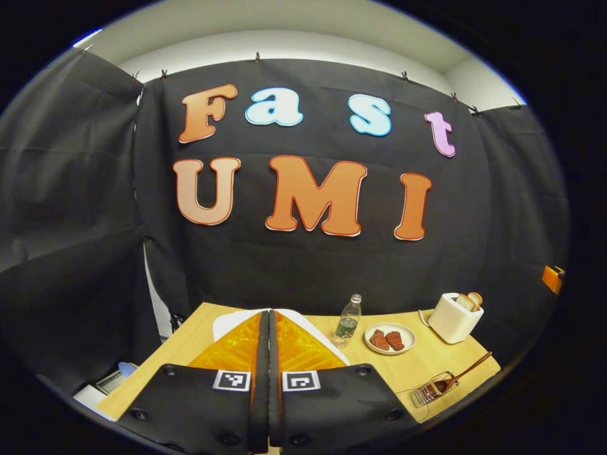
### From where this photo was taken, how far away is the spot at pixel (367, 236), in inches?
29.2 in

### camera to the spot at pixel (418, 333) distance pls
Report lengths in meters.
0.583 m

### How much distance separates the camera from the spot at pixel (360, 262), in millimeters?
758 mm

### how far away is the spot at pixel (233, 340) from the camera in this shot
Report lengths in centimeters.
9.3 cm

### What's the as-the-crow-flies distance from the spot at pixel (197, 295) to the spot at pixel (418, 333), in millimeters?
1026 mm

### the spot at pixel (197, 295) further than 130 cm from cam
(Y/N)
N

